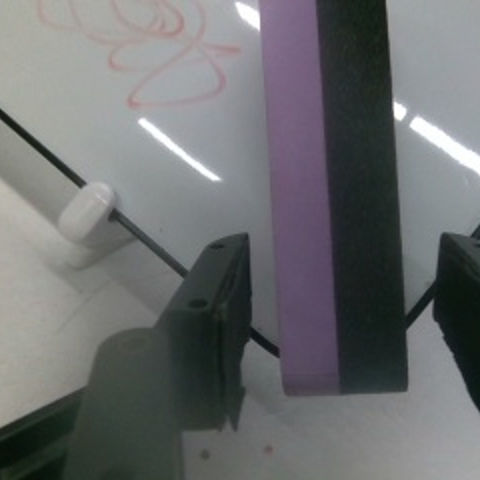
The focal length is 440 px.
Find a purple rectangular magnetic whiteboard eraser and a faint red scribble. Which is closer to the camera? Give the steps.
Purple rectangular magnetic whiteboard eraser: pixel (325, 35), depth ≈ 7.8 cm
Faint red scribble: pixel (153, 31), depth ≈ 15.0 cm
Comparison: 7.8 < 15.0
Closer to the camera: purple rectangular magnetic whiteboard eraser
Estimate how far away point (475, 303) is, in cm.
8.4
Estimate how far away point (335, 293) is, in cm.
9.4
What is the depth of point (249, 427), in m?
0.152
